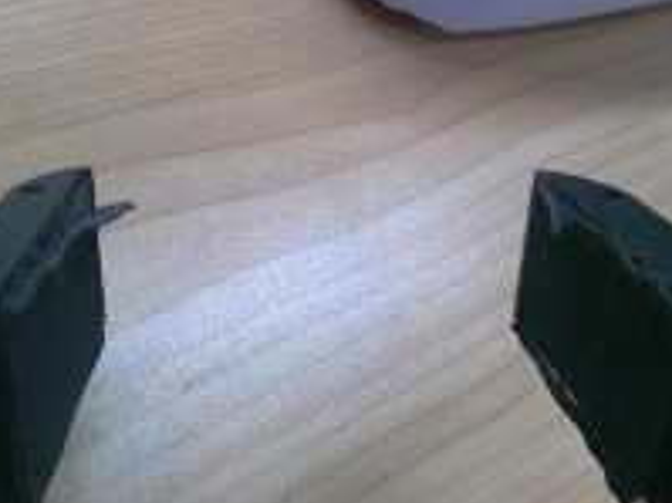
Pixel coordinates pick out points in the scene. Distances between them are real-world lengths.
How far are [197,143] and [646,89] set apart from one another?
13.1 cm

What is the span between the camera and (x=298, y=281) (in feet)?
0.460

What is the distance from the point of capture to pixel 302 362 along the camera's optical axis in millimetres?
132

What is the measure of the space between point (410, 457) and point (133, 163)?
0.075m

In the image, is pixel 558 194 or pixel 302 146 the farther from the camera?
pixel 302 146

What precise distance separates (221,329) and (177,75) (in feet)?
0.194

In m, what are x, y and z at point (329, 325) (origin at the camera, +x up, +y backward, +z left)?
(-0.014, -0.138, 0.002)

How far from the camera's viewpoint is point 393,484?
0.417ft

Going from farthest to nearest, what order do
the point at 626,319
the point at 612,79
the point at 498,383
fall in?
the point at 612,79 → the point at 498,383 → the point at 626,319

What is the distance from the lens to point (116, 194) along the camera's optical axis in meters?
0.136

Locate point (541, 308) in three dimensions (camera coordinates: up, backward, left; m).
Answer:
(-0.008, -0.103, -0.028)

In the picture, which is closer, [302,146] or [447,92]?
[302,146]

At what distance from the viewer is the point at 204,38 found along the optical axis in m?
0.163

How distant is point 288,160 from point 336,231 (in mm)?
19

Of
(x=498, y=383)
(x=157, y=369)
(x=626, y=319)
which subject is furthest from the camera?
(x=498, y=383)

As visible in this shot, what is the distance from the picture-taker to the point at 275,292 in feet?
0.451

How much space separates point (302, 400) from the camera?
5.07 inches

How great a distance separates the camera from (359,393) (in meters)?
0.133

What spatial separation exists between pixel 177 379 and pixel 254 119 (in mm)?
61

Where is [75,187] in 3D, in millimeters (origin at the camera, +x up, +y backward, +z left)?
(8, -94, 35)

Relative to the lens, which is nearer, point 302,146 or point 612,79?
point 302,146

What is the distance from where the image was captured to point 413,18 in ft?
0.626

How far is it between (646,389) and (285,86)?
10.7 centimetres
